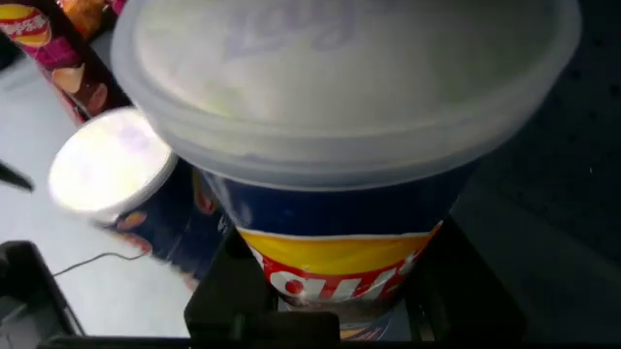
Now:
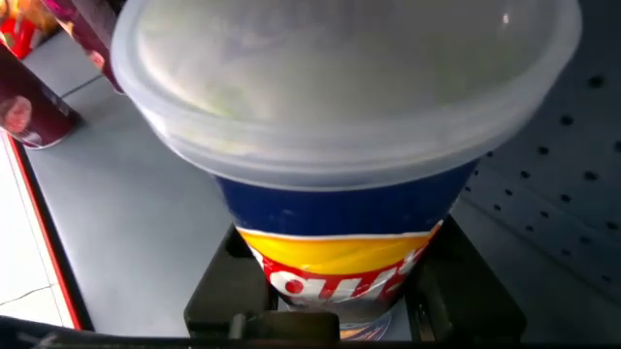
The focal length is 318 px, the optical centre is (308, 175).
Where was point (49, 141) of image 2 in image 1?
hidden
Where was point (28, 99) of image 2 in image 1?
[106, 86]
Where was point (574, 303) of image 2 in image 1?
[482, 198]
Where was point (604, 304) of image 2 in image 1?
[498, 197]
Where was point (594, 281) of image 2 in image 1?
[493, 185]
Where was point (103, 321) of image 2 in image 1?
hidden
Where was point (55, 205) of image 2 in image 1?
hidden
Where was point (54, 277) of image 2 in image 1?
hidden
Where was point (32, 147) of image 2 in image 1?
hidden
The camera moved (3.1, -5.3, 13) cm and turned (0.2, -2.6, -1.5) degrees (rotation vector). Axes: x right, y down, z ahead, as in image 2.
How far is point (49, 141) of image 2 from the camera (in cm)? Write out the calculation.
Match in image 1: hidden, so can't triangulate
Estimated depth: about 36.8 cm
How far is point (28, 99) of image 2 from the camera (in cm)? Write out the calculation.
Match in image 1: (106, 86)
Lens distortion: small
With the camera's turn undone = (106, 86) rotated by (-0.2, 2.6, 1.5) degrees = (128, 85)
Shift in x = 128 - 28 = 100 px
Pixels from centre = 128 - 308 = -180 px
Depth = (focal length * move right - pixels from centre * move ahead) / shift = (318 * 3.1 - (-180) * 13) / 100 = (985.8 - (-2340)) / 100 = 3325.8 / 100 = 33.3 cm
